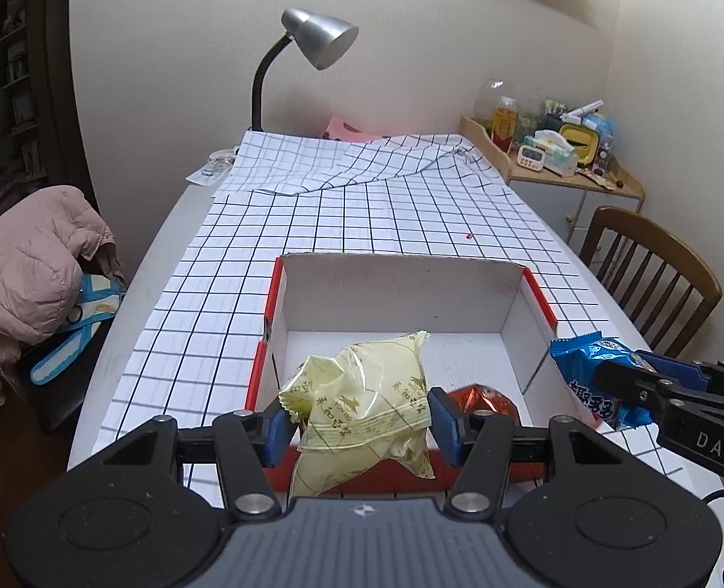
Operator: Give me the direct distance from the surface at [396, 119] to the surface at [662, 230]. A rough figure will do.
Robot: about 34 inches
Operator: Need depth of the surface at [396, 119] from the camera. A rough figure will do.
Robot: about 42 inches
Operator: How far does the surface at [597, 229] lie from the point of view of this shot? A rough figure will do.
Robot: about 34 inches
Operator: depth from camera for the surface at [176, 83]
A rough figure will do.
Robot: about 34 inches
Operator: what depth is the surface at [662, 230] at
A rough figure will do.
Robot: about 29 inches
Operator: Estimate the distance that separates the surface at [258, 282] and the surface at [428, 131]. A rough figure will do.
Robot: about 34 inches
